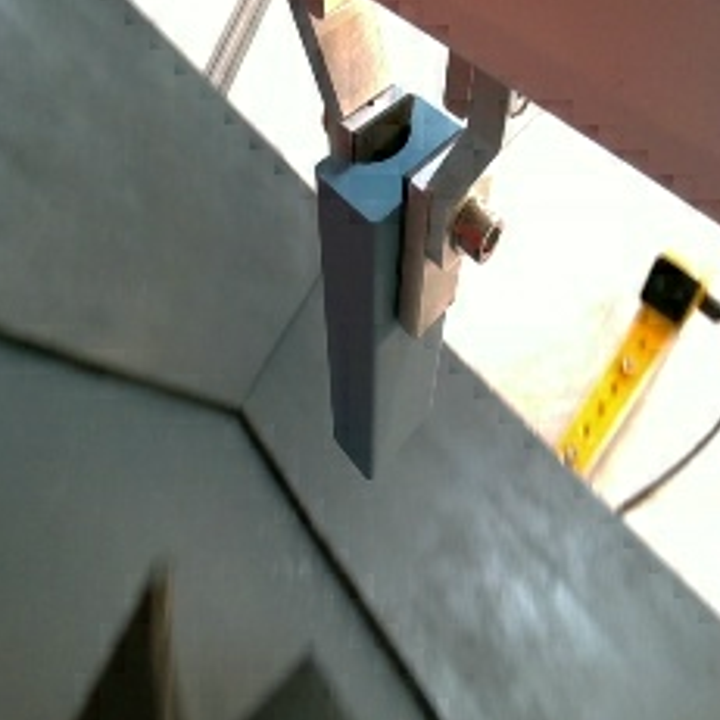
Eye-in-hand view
Along the camera's viewing axis, pixel (603,338) is 523 mm out.
Pixel (113,197) is at a depth of 334 mm.
Subtracting the depth of pixel (132,634) from that of pixel (14,303) gives 161 mm.
The distance of pixel (138,113) from pixel (603,338) is about 470 mm.
The z-distance from the camera to pixel (104,98) is 334 mm.
The distance from the camera to pixel (138,113) comes out to 356 mm.
